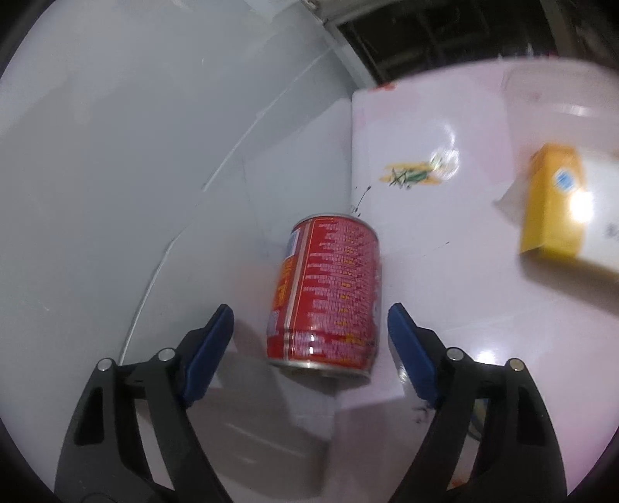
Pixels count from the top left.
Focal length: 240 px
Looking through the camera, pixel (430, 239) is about 15.9 cm away.
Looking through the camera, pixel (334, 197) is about 26.1 cm away.
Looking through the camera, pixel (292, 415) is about 12.6 cm away.
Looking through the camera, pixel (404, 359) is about 8.7 cm away.
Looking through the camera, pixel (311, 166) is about 23.8 cm away.
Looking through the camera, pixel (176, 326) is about 9.3 cm away.
